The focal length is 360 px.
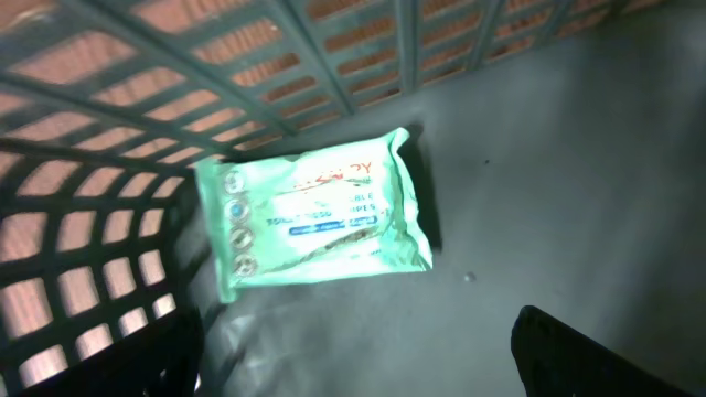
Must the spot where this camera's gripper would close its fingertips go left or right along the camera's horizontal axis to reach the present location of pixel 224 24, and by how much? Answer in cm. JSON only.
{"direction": "left", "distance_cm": 3.6}

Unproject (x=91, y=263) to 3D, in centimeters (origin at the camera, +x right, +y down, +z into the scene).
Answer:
(-13.2, 3.2, 17.7)

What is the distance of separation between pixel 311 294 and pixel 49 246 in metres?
0.137

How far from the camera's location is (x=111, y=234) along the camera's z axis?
0.617ft

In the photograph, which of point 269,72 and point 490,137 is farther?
point 490,137

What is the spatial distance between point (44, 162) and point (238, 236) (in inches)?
3.65

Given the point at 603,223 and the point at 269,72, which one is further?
the point at 603,223

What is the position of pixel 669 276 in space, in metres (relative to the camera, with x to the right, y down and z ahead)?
(0.177, 0.043, 0.200)

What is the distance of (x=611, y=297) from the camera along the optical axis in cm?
20.5

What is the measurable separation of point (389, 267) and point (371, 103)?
0.301 feet

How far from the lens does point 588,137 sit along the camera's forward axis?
204 mm

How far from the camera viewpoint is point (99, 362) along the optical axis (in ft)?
0.214

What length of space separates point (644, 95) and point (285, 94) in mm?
199

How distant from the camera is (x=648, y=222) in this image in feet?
0.660

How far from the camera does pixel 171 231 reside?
231mm

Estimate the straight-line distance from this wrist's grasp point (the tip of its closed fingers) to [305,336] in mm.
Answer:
152

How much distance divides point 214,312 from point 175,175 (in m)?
0.096

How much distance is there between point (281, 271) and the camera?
200mm

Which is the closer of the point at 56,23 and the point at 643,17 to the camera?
the point at 56,23

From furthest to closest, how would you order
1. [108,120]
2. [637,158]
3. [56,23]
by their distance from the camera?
[637,158], [108,120], [56,23]

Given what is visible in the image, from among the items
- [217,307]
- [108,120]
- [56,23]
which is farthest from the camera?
[217,307]

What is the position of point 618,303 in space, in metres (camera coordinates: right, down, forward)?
(0.151, 0.060, 0.204)

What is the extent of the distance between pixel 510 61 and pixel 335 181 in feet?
0.394

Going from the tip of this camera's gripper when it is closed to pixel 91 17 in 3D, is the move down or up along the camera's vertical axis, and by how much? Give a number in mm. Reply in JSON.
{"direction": "up", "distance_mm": 77}

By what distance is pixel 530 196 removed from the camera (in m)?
0.210

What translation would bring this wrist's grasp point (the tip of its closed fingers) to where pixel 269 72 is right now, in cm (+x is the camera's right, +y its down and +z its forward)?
(-3.1, -8.1, 3.9)

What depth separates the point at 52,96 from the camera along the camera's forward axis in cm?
10.6
